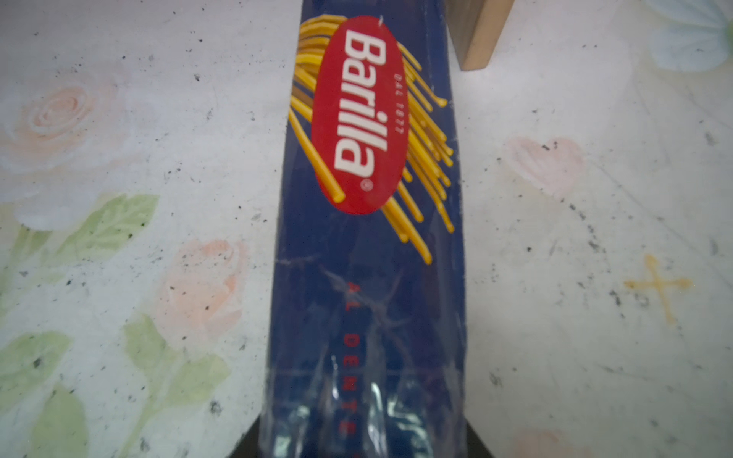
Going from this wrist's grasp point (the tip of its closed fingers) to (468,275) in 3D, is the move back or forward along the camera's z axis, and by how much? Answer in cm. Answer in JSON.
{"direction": "forward", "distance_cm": 1.9}

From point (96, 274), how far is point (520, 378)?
197mm

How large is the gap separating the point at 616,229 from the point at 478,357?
3.34 inches

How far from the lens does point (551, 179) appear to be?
0.408 feet

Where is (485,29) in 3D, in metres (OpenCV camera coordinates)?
(0.062, -0.099, 0.126)

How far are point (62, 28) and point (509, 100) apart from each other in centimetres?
30.2

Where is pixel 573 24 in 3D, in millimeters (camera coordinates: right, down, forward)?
(126, -120, 151)

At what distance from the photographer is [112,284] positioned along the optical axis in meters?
0.12

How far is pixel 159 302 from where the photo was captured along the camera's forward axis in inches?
4.68

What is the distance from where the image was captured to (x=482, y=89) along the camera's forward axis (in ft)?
0.47

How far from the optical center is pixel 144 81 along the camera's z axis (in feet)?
0.53

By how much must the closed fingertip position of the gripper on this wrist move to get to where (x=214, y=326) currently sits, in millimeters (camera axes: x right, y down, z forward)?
(-63, -15, 19)

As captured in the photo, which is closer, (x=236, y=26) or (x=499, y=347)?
(x=499, y=347)

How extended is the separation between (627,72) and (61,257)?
1.020ft

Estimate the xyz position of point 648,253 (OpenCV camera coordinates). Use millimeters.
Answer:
(126, 4, 112)

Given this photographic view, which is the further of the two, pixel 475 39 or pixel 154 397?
pixel 475 39

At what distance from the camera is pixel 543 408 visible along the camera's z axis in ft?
0.32

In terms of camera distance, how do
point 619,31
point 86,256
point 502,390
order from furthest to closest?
point 619,31 → point 86,256 → point 502,390

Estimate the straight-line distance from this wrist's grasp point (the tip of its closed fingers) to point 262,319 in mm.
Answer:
50

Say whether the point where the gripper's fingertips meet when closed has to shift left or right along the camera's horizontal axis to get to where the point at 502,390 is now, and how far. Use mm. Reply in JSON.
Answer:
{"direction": "right", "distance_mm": 57}

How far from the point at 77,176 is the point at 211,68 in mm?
95

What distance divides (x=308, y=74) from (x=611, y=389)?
0.525 feet

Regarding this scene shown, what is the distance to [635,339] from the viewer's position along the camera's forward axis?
0.10m

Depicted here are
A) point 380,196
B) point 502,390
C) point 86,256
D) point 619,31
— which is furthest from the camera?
point 619,31

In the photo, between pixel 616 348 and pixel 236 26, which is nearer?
pixel 616 348

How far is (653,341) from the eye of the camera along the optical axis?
0.10 m

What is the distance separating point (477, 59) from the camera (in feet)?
0.46
